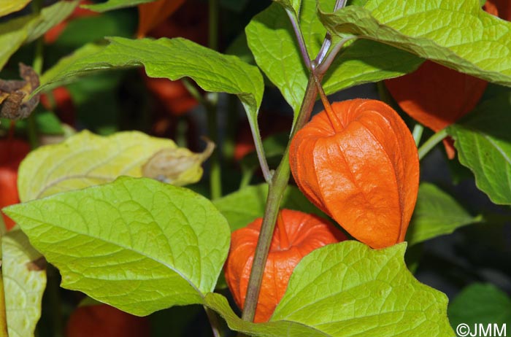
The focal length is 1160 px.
> How far is the heart-shaped leaf seen at column 129, row 242 to the plant stem seen at column 274, row 208? Use a full sentence.
The distance from the heart-shaped leaf seen at column 129, row 242 to the plant stem seen at column 274, row 208 is 5.4 cm.
> I want to know how far the orange fruit behind leaves seen at column 359, row 169 is from the camera. Use a full sentence.
The orange fruit behind leaves seen at column 359, row 169 lies at roughly 37.2 cm from the camera.
> distance from camera to the large green leaf seen at column 175, row 68? Use a full sentence.
The large green leaf seen at column 175, row 68 sits 38.7 cm from the camera.
> Tell me how far into the scene pixel column 158, row 170 sits, measured from the camera. Use a full sentence.
Seen from the camera, pixel column 158, row 170 lies at a depth of 51.1 cm.
